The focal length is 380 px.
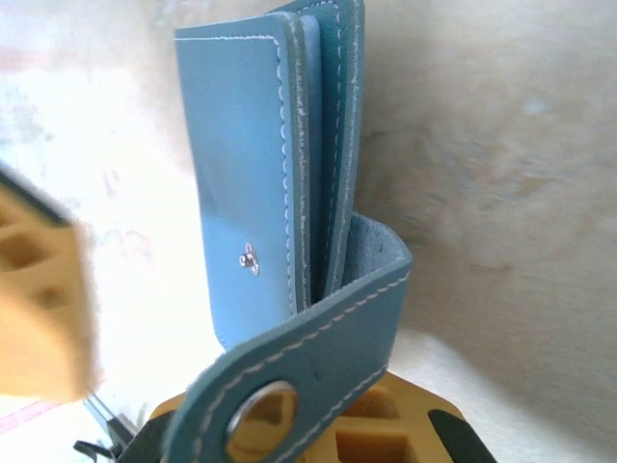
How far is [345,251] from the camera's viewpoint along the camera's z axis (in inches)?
2.95

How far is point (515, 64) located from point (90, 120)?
0.784ft

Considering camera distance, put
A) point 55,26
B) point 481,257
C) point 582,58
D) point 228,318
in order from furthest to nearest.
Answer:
1. point 55,26
2. point 228,318
3. point 481,257
4. point 582,58

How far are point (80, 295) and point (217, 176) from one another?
41 mm

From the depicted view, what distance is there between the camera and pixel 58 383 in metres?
0.074

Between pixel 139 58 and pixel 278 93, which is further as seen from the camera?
pixel 139 58

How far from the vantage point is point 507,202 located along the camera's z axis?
0.074 metres

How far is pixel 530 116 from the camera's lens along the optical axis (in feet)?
0.221

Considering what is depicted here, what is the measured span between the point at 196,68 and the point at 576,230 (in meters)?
0.089

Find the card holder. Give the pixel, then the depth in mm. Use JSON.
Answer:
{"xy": [250, 192], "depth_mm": 82}

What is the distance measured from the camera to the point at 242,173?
0.083 metres

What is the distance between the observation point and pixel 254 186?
7.9cm

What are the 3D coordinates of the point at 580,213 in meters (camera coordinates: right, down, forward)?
(0.048, -0.003, 0.066)

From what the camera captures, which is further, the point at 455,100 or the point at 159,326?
the point at 159,326

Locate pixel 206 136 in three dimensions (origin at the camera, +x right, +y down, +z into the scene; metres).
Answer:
(-0.026, -0.024, 0.098)

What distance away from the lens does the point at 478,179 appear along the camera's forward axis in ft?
0.252

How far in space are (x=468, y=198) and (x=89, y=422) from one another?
76.1 cm

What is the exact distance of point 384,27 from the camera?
0.082 metres
